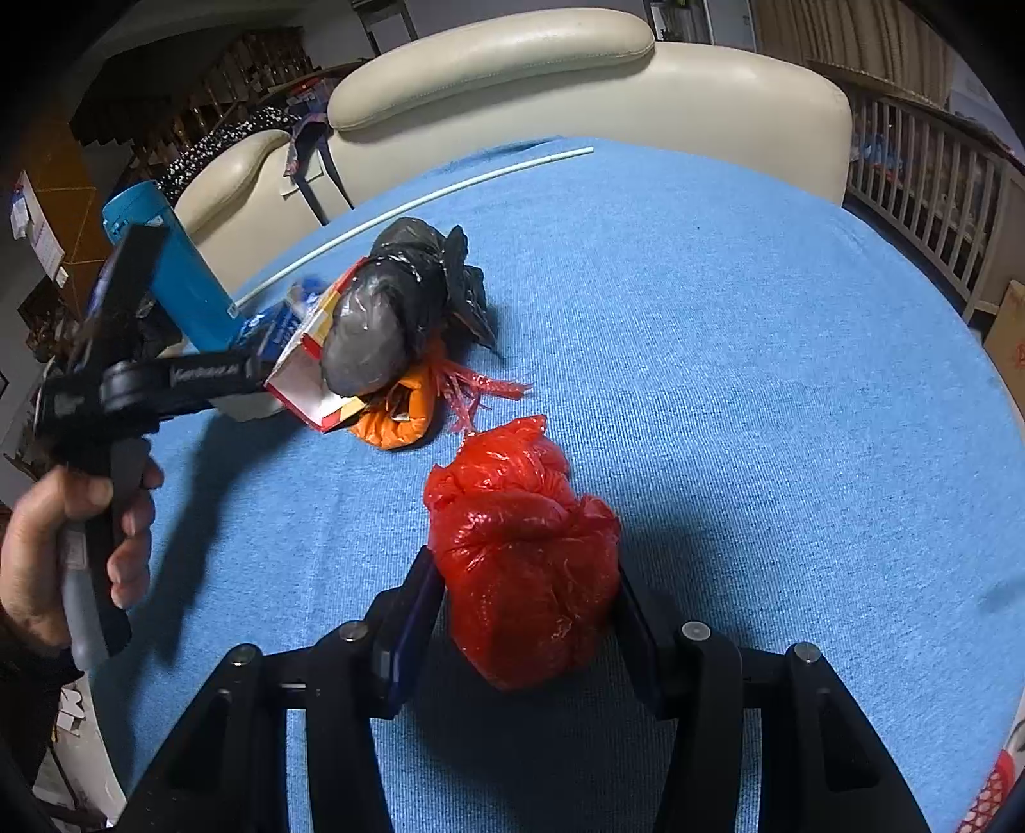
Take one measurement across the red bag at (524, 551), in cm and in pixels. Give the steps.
Actual span: about 5.1 cm
Edge pixels: (442, 573), (620, 527)
Apparent span = sqrt((620 - 442)^2 + (573 - 527)^2) = 184 px
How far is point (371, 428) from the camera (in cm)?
16.8
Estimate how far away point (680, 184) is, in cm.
29.9
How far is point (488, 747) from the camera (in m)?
0.100
